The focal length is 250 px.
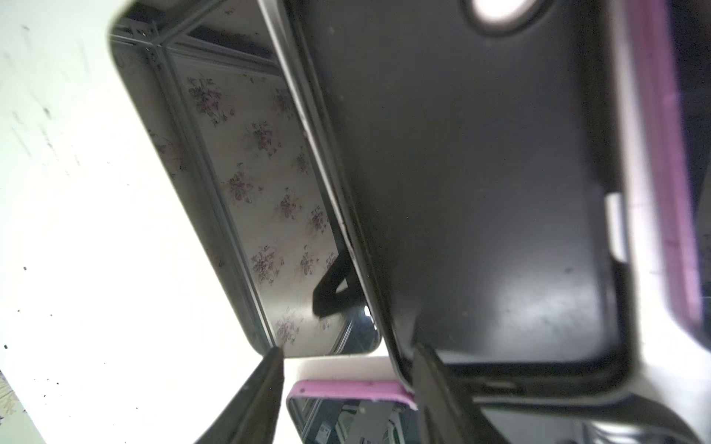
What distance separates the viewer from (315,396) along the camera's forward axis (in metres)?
0.115

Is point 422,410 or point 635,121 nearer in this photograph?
point 635,121

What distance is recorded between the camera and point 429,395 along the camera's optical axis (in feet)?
0.261

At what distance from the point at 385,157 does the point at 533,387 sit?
9.2cm

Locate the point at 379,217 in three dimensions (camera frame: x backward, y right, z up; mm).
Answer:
(-88, 10, 1)

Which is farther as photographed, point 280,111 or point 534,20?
point 280,111

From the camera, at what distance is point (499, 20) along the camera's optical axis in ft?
0.214

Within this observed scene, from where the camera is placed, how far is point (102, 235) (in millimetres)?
152

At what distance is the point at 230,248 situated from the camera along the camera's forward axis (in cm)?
11.6

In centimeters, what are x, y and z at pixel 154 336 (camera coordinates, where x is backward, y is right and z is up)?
(-16.4, -12.9, -7.2)

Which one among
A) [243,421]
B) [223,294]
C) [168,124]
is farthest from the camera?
[223,294]

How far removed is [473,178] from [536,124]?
2.0 centimetres

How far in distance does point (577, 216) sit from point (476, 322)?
0.045 m

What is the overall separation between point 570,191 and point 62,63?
0.726 feet

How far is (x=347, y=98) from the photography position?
80 millimetres

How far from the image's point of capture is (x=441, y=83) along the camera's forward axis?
0.236ft

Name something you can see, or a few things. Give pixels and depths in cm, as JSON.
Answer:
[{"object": "tilted black case", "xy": [461, 192], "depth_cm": 7.8}]

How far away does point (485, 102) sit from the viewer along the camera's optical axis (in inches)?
2.77
